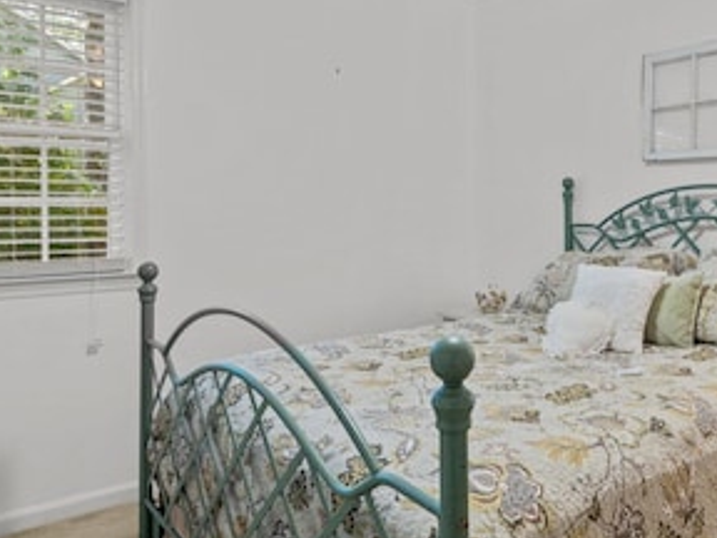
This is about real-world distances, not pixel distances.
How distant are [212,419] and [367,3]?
2.66 meters

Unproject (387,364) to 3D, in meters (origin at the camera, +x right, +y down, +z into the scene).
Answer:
(0.10, 0.30, 2.30)

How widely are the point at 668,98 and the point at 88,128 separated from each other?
258 centimetres

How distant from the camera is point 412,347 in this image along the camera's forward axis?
2.53 metres

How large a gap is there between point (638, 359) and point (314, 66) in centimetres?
229

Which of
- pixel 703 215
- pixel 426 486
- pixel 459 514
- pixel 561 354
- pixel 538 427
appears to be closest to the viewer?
pixel 459 514

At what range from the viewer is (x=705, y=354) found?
2234 mm

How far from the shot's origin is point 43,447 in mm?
3157

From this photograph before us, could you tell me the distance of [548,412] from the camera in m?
1.74

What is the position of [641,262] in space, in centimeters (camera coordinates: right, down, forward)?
(116, -2, 276)

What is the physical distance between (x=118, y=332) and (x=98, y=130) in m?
0.87

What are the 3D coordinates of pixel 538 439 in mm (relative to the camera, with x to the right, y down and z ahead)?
(401, 372, 1539)

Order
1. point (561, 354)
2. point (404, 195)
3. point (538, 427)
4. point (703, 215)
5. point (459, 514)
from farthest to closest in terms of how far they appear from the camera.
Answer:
1. point (404, 195)
2. point (703, 215)
3. point (561, 354)
4. point (538, 427)
5. point (459, 514)

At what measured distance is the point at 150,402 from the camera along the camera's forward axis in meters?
2.45

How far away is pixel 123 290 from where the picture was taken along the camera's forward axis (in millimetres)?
3278

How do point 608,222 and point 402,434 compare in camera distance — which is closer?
point 402,434

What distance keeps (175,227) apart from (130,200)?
222 mm

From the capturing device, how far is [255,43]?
3.51 meters

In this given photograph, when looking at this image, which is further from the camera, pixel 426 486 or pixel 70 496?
pixel 70 496

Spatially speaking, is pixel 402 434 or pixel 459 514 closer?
pixel 459 514

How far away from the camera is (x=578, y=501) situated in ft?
4.37

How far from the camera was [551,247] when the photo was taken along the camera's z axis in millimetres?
3777

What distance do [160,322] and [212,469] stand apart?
1.46 m
